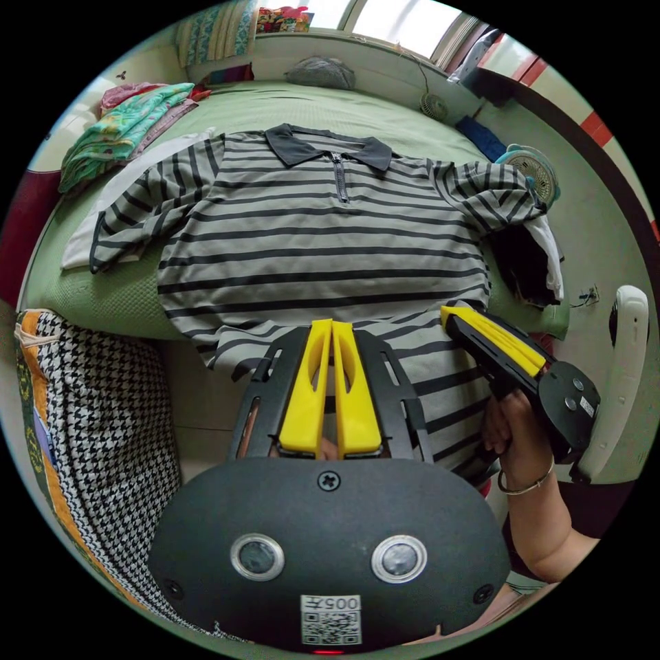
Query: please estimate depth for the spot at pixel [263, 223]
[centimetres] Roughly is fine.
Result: ~24 centimetres
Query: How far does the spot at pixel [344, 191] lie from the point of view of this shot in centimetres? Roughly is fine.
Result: ~27 centimetres
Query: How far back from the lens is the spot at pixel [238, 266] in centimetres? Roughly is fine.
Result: ~23 centimetres
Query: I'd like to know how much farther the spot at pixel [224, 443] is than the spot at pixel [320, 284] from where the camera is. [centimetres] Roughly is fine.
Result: ~29 centimetres
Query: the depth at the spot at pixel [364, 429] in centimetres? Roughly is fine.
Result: ~7 centimetres
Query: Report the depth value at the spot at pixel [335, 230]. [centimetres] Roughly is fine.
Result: ~25 centimetres
